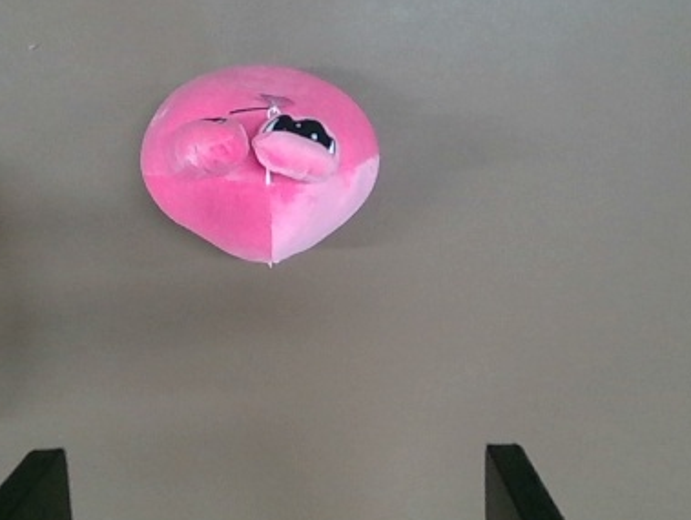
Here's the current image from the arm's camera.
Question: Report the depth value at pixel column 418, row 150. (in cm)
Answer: 63.2

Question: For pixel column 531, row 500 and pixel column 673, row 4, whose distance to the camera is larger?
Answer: pixel column 673, row 4

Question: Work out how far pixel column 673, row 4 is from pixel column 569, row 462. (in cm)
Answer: 43.8

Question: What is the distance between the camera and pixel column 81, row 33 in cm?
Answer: 60.1

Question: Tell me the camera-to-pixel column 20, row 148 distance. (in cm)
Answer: 62.7

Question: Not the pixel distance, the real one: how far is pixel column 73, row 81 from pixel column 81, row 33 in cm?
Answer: 4.2

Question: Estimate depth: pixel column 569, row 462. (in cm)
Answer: 71.3

